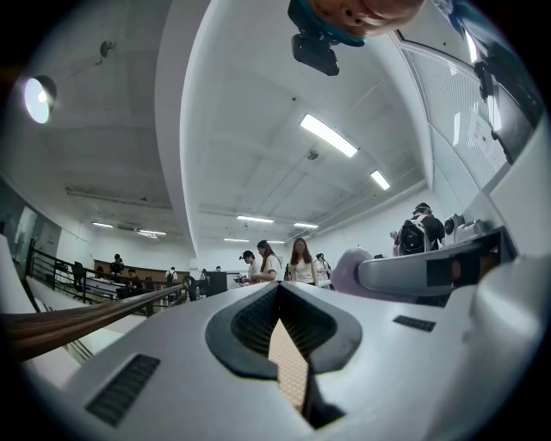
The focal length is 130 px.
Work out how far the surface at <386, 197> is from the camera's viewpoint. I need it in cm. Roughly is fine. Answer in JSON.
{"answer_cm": 377}
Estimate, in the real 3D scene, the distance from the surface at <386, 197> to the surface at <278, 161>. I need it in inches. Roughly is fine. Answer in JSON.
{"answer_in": 157}
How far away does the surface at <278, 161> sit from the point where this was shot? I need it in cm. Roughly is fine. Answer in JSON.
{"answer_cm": 300}
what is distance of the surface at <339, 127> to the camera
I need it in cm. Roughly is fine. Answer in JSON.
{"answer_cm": 221}
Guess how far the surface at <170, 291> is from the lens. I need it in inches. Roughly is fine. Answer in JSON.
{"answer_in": 44}
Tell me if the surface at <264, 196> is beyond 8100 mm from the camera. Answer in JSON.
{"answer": false}
